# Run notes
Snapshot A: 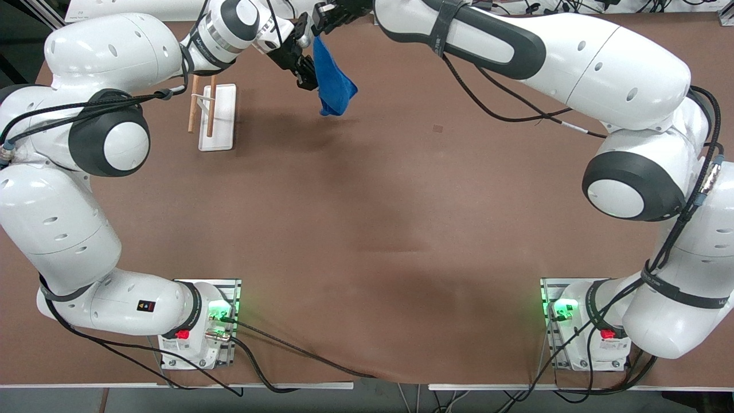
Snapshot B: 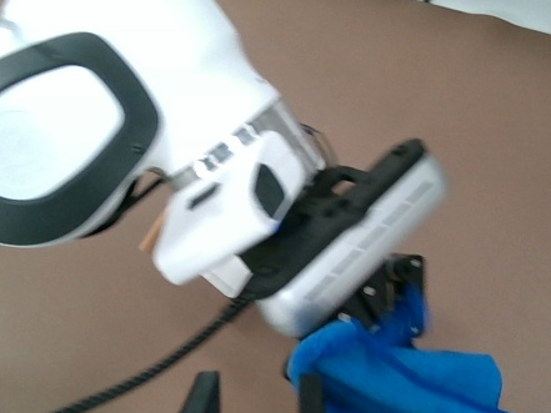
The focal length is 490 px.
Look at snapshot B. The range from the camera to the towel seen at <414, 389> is 194 millimetres.
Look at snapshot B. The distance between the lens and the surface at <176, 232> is 259 millimetres.
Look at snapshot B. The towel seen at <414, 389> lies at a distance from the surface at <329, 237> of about 83 millimetres.
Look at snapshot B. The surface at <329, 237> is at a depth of 243 millimetres.
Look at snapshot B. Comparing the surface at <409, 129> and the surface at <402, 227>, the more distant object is the surface at <409, 129>.
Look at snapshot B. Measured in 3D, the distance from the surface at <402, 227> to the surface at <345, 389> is 97 millimetres.
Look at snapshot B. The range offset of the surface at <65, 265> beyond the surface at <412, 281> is 616 millimetres.
